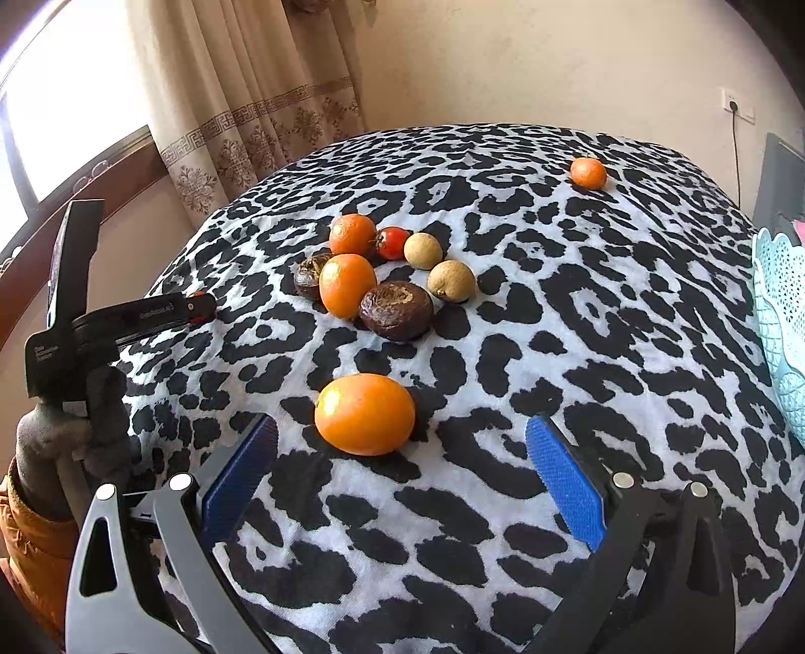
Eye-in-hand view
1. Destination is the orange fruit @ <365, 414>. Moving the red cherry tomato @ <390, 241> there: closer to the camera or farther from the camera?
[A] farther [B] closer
B
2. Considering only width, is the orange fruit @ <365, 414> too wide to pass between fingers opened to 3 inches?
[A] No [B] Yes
A
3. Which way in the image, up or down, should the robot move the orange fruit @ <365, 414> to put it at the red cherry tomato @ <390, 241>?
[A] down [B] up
B
